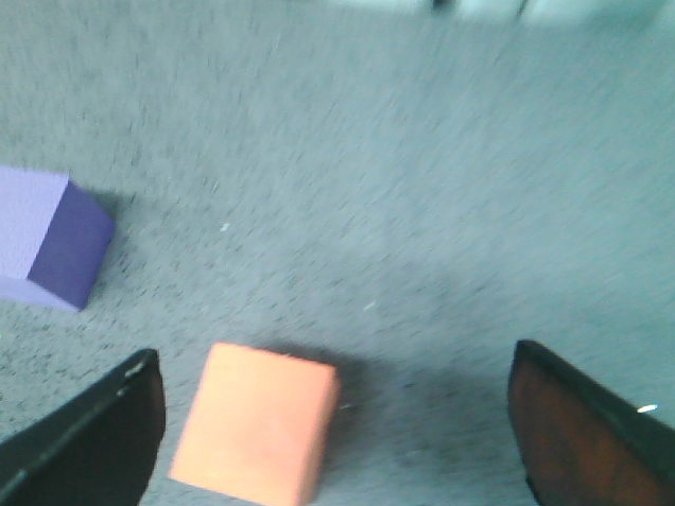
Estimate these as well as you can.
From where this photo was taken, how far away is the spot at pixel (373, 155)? 36.1 centimetres.
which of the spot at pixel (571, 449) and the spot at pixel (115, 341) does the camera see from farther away The spot at pixel (115, 341).
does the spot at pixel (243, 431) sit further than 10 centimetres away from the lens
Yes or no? Yes.
